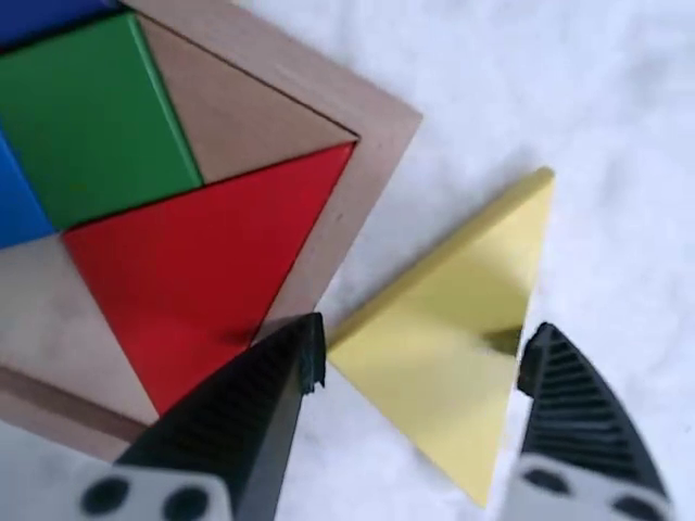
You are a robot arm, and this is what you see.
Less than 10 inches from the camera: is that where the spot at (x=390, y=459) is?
Yes

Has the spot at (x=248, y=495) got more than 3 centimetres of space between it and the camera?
Yes

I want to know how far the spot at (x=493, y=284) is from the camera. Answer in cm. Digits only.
11.6

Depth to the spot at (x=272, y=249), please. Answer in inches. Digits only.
4.4

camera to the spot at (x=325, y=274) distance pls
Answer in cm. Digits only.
11.5

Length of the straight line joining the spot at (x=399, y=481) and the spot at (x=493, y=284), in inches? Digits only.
2.8

